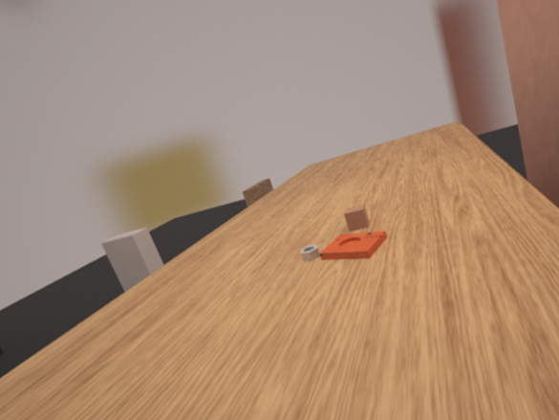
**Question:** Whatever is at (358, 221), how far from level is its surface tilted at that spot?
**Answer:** 90 degrees

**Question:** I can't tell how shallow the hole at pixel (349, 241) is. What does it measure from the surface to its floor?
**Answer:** 0.2 in

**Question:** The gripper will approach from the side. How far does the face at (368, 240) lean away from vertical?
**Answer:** 89 degrees

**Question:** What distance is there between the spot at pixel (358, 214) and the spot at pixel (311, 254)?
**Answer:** 4.3 in

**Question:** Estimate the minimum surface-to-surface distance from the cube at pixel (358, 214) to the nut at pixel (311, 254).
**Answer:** 2.9 in

